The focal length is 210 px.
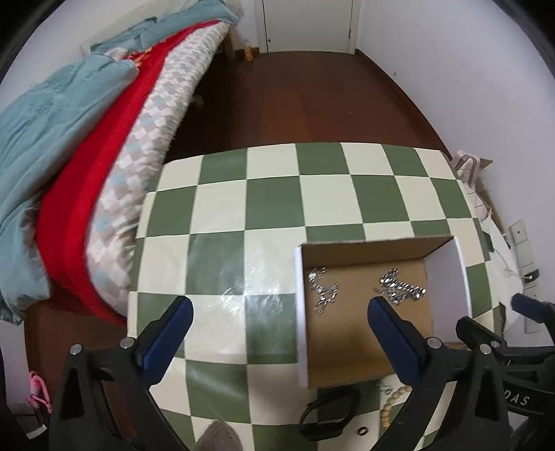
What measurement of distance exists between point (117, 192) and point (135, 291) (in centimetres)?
18.3

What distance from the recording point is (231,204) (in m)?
0.277

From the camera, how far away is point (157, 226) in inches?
10.61

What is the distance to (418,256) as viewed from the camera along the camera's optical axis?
226mm

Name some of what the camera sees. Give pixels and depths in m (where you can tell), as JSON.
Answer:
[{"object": "green-and-cream checkered table", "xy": [271, 194], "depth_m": 0.280}, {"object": "wooden bead bracelet", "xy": [385, 414]}, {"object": "black band", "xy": [330, 415]}, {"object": "open cardboard box", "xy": [368, 340], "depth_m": 0.202}]

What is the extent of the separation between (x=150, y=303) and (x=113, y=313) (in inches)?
6.46

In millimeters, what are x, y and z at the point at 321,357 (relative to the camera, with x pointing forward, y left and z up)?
(199, -45, -131)

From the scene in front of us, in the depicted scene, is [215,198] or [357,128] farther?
[357,128]

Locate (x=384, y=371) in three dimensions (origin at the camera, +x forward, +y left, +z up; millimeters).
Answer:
(137, -89, -115)

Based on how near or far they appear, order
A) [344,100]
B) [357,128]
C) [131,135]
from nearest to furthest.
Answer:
[131,135] → [357,128] → [344,100]

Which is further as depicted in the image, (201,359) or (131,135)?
(131,135)

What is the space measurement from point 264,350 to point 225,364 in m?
0.048

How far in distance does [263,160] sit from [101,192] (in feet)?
0.954

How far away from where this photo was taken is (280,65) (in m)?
1.303

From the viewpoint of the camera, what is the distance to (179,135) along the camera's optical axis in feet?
3.243

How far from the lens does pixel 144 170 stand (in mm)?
337

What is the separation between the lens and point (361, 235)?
0.827 ft

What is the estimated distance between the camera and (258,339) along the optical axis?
21.0cm
